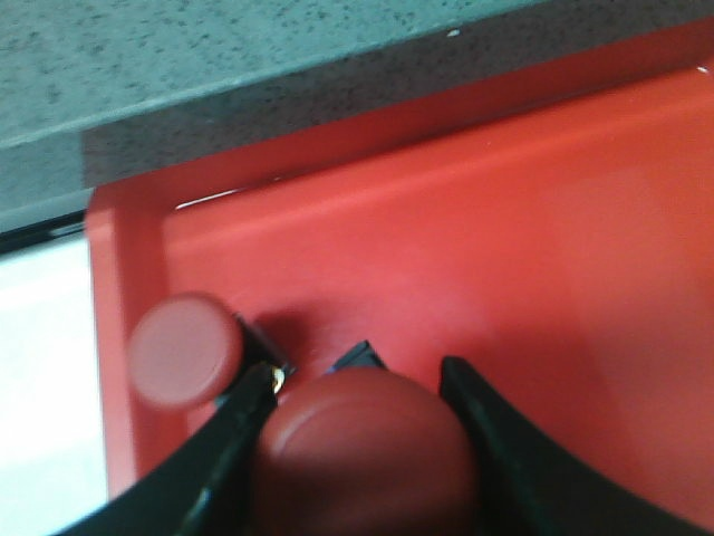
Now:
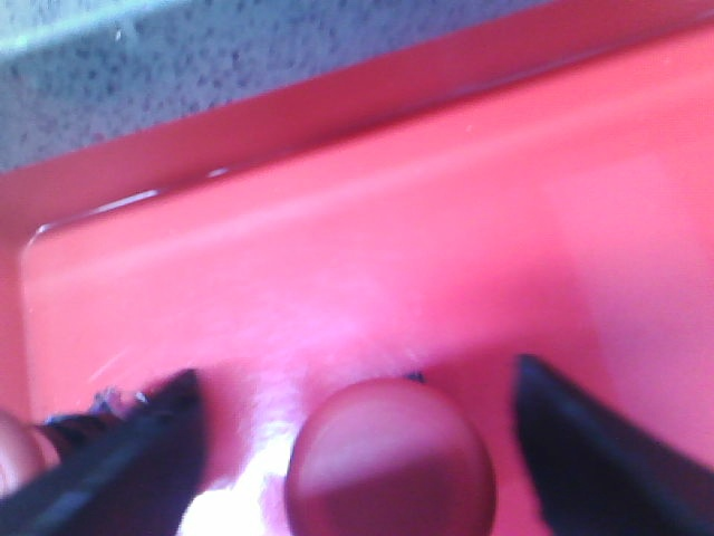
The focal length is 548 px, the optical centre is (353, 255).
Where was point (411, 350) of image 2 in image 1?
[445, 295]
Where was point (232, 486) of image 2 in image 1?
hidden
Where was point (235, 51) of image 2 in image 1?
[348, 89]
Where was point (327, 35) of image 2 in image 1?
[404, 79]
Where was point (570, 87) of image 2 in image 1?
[561, 117]
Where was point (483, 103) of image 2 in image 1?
[499, 126]
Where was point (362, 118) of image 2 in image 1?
[413, 134]
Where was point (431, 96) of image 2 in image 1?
[462, 120]
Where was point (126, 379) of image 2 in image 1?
[245, 310]
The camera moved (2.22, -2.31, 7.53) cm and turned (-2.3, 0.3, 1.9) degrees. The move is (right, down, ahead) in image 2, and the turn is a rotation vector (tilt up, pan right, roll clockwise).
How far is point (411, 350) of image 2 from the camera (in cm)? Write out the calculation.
Match in image 1: (445, 295)
Lens distortion: small
With the camera's turn undone = (445, 295) rotated by (2.3, -0.3, -1.9) degrees = (443, 270)
Disparity in y = 270 - 350 = -80 px
Pixels from centre = 270 - 255 = 15 px
Depth = (focal length × move down - pixels from centre × move ahead) / disparity = (548 × (-2.31) - 15 × 7.53) / (-80) = (-1265.88 - 112.95) / (-80) = -1378.83 / (-80) = 17.2 cm
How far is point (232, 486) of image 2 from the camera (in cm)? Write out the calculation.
Match in image 1: hidden, so can't triangulate
Depth ≈ 17.1 cm
